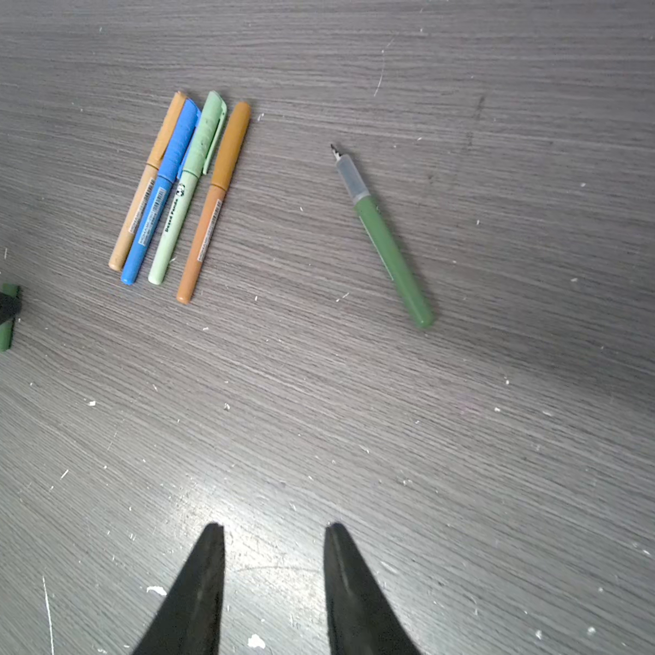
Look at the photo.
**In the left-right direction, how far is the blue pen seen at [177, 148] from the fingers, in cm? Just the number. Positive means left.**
7

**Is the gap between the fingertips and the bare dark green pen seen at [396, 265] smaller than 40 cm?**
yes

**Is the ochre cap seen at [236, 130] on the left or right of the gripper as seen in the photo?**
left

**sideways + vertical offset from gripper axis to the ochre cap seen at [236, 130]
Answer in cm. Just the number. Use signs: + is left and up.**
(2, 9)

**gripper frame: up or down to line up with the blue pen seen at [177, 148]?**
up

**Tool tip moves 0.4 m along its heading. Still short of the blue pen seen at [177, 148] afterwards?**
no

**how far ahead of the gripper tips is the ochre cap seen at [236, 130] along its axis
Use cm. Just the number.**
23

